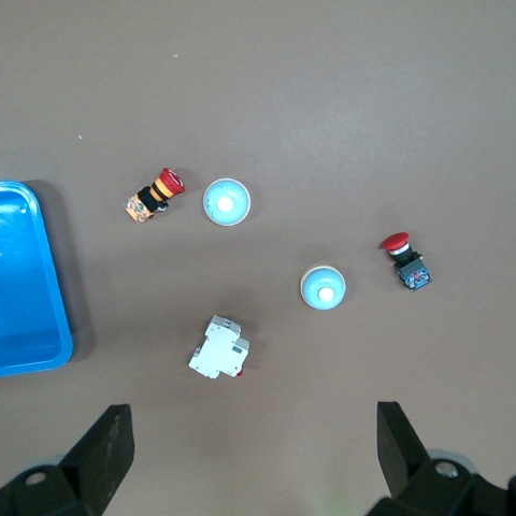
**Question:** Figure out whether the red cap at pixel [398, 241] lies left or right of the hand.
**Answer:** right

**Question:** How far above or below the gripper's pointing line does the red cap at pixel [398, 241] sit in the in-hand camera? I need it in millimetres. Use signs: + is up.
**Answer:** 38

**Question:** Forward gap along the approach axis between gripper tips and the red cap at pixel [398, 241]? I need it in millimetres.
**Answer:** 406

